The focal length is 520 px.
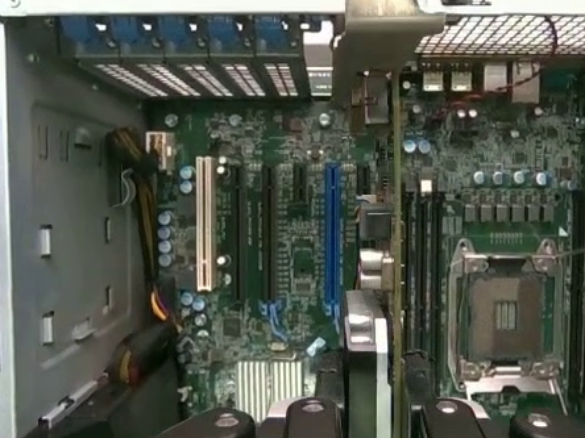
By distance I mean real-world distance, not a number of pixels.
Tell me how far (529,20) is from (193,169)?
21.7cm

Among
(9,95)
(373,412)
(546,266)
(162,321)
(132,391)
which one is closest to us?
(373,412)

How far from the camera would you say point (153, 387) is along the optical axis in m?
0.30

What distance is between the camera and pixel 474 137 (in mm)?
331

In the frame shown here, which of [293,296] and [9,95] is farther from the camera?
[293,296]

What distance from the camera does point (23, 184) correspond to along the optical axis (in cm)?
21.6

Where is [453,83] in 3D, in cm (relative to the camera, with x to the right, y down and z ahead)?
(10.2, -8.5, 31.7)

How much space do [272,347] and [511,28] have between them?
237mm

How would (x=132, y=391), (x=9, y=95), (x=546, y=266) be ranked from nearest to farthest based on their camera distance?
(x=9, y=95), (x=132, y=391), (x=546, y=266)

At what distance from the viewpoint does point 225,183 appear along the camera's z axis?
34.5 cm

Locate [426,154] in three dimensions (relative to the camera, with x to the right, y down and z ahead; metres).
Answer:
(0.088, -0.042, 0.334)

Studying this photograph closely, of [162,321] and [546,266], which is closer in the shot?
[162,321]

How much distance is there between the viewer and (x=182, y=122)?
1.137 feet

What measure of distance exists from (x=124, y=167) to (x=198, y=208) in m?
0.05

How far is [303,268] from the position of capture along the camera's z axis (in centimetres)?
34.4

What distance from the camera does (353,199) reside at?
33.8 centimetres

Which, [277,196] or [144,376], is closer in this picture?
[144,376]

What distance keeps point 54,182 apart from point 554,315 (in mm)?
306

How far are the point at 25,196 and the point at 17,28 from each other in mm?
66

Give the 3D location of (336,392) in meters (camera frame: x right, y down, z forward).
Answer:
(0.011, 0.042, 0.126)

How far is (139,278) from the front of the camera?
13.35 inches

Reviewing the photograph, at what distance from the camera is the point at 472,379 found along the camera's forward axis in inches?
13.08

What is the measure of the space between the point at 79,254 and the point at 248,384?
14.4 cm
